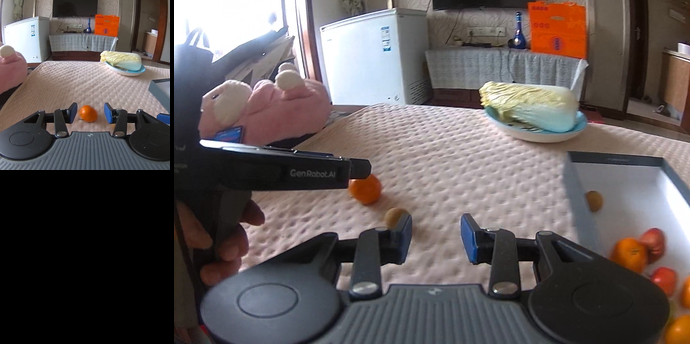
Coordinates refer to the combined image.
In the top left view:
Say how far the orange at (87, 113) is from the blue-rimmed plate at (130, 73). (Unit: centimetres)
26.7 centimetres.
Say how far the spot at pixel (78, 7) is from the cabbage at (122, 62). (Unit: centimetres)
180.9 centimetres.
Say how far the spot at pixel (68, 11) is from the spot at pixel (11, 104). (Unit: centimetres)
200.8 centimetres.
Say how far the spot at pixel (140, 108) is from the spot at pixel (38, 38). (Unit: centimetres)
165.8 centimetres.
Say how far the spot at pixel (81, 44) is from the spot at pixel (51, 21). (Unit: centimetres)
94.5 centimetres.
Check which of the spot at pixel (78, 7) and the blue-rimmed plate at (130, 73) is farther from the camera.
The spot at pixel (78, 7).
